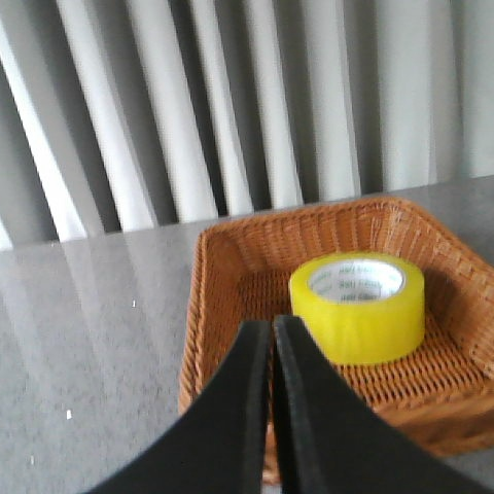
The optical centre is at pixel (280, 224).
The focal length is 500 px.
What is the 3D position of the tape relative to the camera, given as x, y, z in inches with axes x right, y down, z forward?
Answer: [2.0, 2.6, 15.0]
